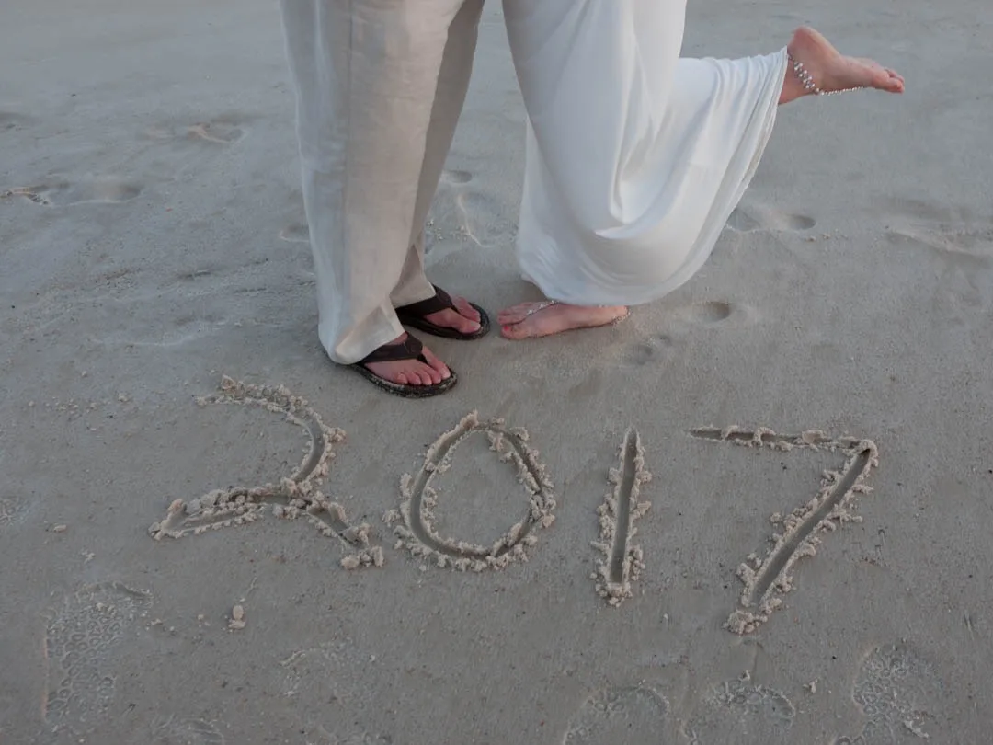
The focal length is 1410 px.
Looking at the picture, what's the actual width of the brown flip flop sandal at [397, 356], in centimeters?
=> Approximately 10.7cm.
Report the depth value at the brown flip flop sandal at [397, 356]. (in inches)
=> Roughly 98.4in.
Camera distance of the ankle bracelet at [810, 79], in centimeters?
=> Estimated at 239.2cm.
